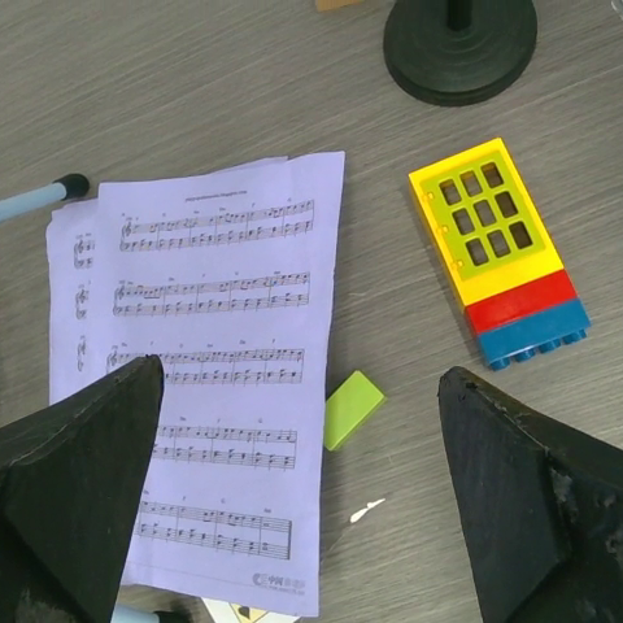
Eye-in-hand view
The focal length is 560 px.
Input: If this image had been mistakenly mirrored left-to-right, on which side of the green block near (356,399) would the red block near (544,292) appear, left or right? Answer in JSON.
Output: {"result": "left"}
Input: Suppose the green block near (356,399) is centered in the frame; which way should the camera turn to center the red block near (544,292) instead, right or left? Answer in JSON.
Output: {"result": "right"}
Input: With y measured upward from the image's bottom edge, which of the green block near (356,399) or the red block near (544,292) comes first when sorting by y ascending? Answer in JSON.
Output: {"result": "the green block"}
